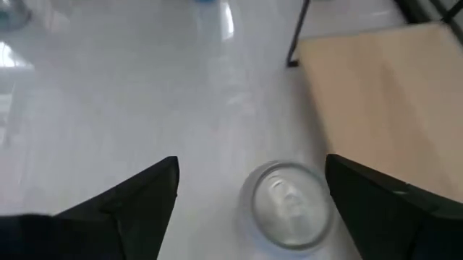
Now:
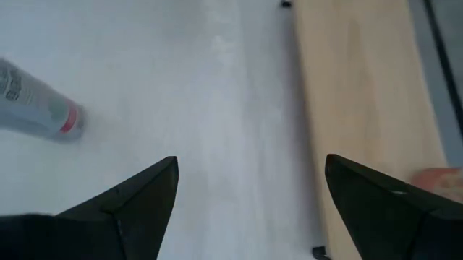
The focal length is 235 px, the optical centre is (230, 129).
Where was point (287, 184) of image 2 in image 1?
out of view
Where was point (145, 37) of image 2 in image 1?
[131, 123]
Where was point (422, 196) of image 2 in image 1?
on the gripper
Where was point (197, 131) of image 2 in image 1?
[199, 246]
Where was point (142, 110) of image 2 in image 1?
hidden
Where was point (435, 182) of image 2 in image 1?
out of view
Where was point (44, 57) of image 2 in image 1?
[15, 165]
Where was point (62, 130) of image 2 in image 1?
out of view
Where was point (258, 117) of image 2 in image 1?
[283, 214]
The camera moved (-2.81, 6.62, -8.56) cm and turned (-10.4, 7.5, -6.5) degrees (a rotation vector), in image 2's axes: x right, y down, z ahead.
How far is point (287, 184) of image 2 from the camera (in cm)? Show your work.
Match in image 1: out of view, so can't triangulate
Estimated depth ~ 33.9 cm
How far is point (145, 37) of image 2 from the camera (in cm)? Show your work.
Match in image 1: (131, 123)
Lens distortion: small
Without the rotation = (131, 123) rotated by (10.4, -7.5, 6.5) degrees = (93, 63)
Parallax in x = 93 - 145 = -52 px
Pixels from centre = 93 - 230 = -137 px
Depth = (focal length * move right - pixels from centre * move ahead) / parallax = (235 * (-2.81) - (-137) * (-8.56)) / (-52) = (-660.35 - 1172.72) / (-52) = -1833.07 / (-52) = 35.3 cm
